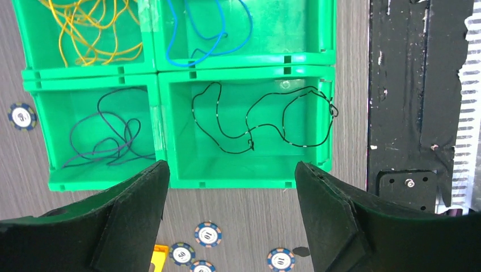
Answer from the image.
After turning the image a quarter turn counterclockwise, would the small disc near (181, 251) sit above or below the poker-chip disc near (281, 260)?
below
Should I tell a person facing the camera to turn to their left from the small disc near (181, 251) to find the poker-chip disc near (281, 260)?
yes
